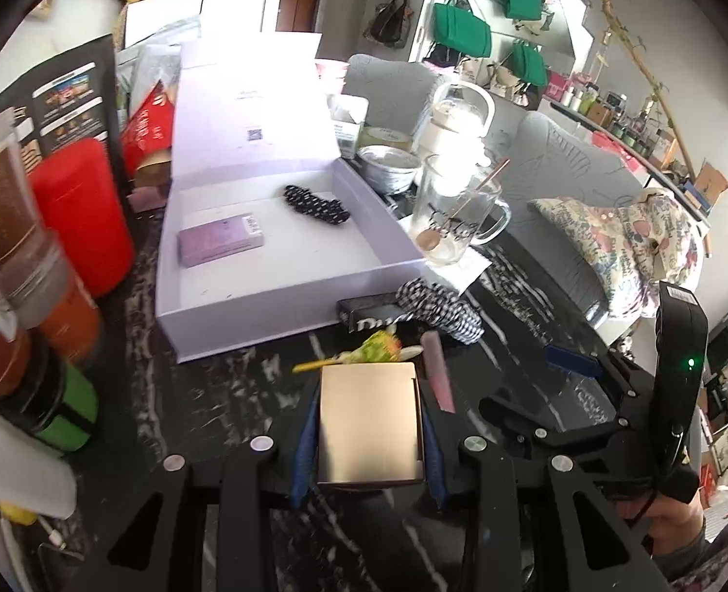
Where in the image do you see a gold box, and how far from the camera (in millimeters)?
(372,428), 93 millimeters

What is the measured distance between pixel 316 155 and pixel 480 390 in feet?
1.109

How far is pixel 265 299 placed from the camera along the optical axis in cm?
20.4

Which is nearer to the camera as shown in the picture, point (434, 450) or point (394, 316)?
point (434, 450)

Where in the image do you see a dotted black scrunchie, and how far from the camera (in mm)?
(318, 209), 338 mm

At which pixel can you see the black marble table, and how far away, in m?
[221,399], 0.196 m

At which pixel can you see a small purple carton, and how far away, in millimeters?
(221, 238), 284 millimeters

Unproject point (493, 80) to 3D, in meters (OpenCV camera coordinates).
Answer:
(1.025, -1.740, 1.757)

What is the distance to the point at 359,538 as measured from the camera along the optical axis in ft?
0.485

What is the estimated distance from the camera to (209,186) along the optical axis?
1.047 ft

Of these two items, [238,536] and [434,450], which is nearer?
[238,536]

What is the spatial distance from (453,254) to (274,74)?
15.01 inches

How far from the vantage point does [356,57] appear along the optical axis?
0.724 m

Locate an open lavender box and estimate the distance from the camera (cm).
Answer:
(289, 316), 22.9 cm

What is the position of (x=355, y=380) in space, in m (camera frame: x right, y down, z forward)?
(-0.003, 0.030, 0.105)

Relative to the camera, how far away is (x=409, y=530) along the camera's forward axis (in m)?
0.155

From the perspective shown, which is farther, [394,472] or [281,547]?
[281,547]

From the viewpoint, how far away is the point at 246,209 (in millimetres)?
347

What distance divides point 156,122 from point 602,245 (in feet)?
2.312

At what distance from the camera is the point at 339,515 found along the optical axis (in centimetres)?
15.7

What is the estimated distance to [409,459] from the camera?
0.287 ft

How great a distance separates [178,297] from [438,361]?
239 mm
